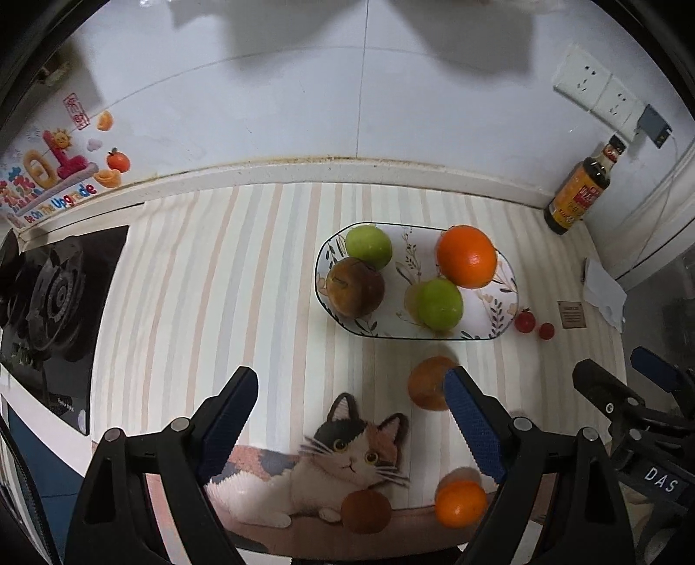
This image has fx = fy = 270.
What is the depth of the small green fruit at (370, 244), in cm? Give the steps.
Real size: about 5.9 cm
Opposite edges: (347, 233), (392, 255)
Size in the image = sqrt((392 - 347)^2 + (255 - 233)^2) = 50 px
Depth = focal length * real size / size in the image = 270 * 5.9 / 50 = 31.9 cm
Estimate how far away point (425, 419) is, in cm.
28.0
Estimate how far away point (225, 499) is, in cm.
22.8
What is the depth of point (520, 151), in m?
0.322
